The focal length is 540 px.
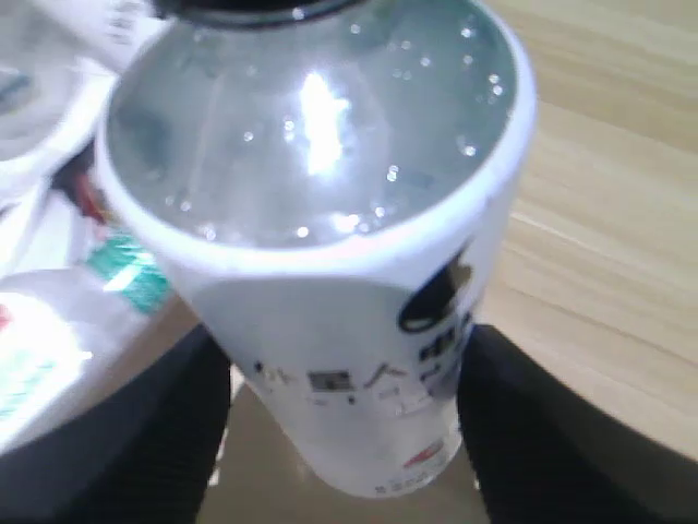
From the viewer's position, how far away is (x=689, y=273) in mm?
268

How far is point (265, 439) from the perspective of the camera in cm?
24.3

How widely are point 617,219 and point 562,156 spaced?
0.151ft

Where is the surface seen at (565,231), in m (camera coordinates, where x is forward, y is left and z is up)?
(0.281, -0.114, 0.005)

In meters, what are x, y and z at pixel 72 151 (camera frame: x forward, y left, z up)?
(0.290, 0.147, 0.049)

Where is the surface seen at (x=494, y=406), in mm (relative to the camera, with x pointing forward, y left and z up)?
(99, -27, -30)

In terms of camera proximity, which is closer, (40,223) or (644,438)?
(644,438)

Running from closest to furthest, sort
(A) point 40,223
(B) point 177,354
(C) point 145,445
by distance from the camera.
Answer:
(C) point 145,445 < (B) point 177,354 < (A) point 40,223

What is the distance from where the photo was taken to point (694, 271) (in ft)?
0.88

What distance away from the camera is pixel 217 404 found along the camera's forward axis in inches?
4.29

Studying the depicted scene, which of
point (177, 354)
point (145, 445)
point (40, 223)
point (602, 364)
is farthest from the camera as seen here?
point (40, 223)

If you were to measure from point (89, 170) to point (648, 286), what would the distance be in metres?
0.29

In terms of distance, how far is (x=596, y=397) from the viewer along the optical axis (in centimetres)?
24.4

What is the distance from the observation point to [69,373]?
0.620 feet

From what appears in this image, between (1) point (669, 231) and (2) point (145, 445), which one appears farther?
(1) point (669, 231)

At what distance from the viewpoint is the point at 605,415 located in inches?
3.28

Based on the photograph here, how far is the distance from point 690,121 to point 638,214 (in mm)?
73

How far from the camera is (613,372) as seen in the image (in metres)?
0.25

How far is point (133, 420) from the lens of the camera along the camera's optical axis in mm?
77

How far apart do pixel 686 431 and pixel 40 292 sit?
0.893 feet

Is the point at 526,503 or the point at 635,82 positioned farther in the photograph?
the point at 635,82

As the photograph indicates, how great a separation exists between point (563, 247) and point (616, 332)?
4.8 centimetres

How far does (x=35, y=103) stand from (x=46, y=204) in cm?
5.4
